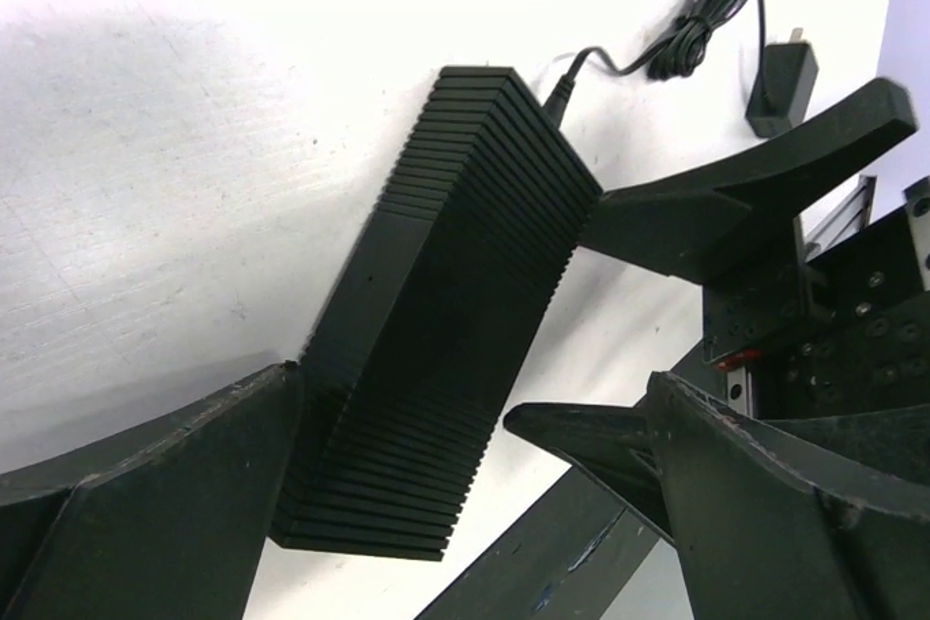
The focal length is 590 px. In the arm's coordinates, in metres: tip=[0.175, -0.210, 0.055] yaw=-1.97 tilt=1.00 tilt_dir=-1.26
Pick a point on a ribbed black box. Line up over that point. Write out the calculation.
Ribbed black box: pixel (444, 290)
Spot straight below the gripper: (418, 359)
Gap right in the image ≈ 0.010 m
Gap up in the image ≈ 0.017 m
Image right, in the arm's axes = (cos(yaw), sin(yaw)) = (cos(-1.97), sin(-1.97)) = (-0.389, -0.921)
Image up, in the arm's axes = (-sin(yaw), cos(yaw)) = (0.921, -0.389)
Move = gap right × image right + gap up × image up = 0.010 × (-0.389, -0.921) + 0.017 × (0.921, -0.389) = (0.012, -0.016) m
Target = tip + move = (0.175, -0.210) + (0.012, -0.016) = (0.187, -0.226) m
Length of the move = √(0.012² + (-0.016)²) = 0.02000 m
Already lined up (within 0.02 m)? 0.02000 ≥ 0.02, so no
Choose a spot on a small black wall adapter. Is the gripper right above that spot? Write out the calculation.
Small black wall adapter: pixel (776, 108)
Spot straight below the gripper: (418, 359)
Gap right in the image ≈ 0.295 m
Gap up in the image ≈ 0.072 m
Image right, in the arm's axes = (cos(yaw), sin(yaw)) = (cos(-1.97), sin(-1.97)) = (-0.389, -0.921)
Image up, in the arm's axes = (-sin(yaw), cos(yaw)) = (0.921, -0.389)
Move = gap right × image right + gap up × image up = 0.295 × (-0.389, -0.921) + 0.072 × (0.921, -0.389) = (-0.048, -0.300) m
Target = tip + move = (0.175, -0.210) + (-0.048, -0.300) = (0.127, -0.510) m
Length of the move = √((-0.048)² + (-0.300)²) = 0.304 m
Lined up (within 0.02 m)? 0.304 ≥ 0.02, so no
